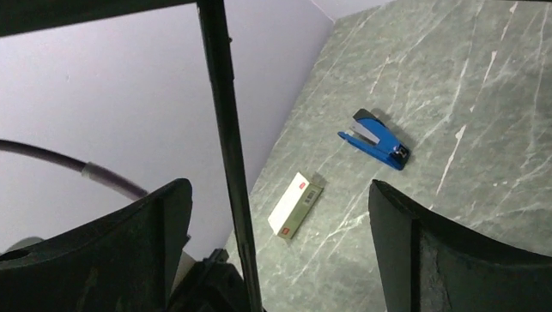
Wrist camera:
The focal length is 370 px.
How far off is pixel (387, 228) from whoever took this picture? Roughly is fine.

12 centimetres

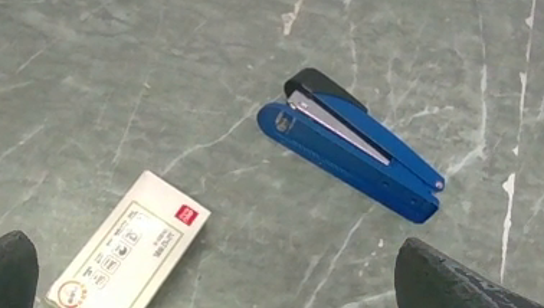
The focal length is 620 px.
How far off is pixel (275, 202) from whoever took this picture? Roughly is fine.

48 centimetres

